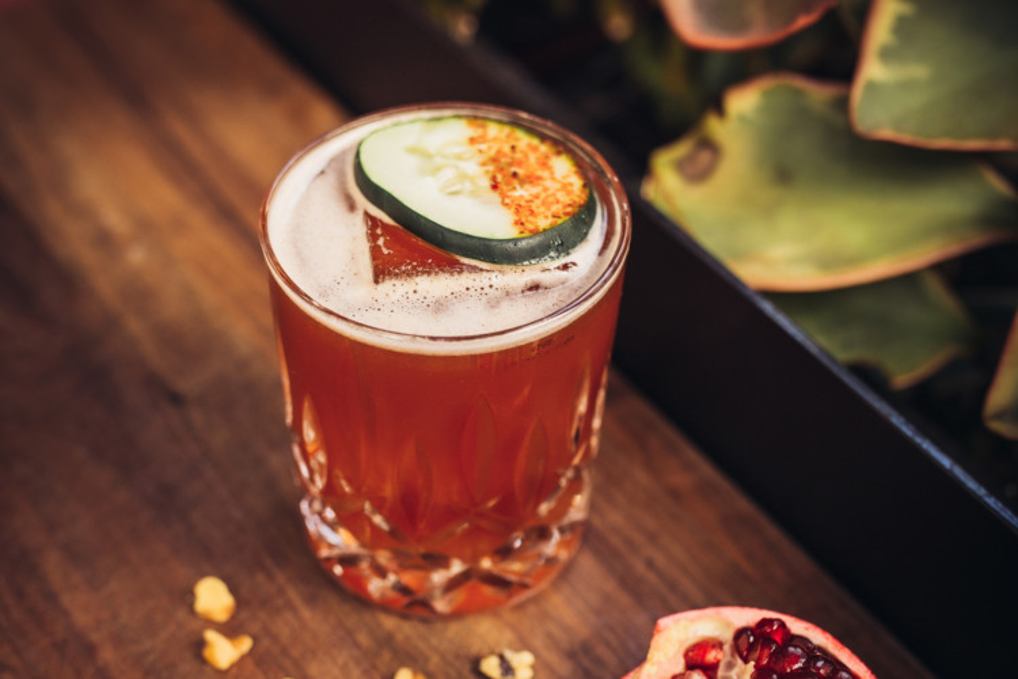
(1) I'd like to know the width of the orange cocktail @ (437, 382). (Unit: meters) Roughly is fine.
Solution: approx. 0.07 m
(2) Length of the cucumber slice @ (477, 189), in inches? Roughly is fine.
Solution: approx. 2 in
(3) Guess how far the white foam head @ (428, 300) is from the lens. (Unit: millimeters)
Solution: approx. 331 mm
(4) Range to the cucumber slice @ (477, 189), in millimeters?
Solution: approx. 346 mm
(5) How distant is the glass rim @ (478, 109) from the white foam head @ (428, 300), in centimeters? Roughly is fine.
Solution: approx. 7 cm
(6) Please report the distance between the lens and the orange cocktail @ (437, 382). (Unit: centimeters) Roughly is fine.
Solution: approx. 33 cm
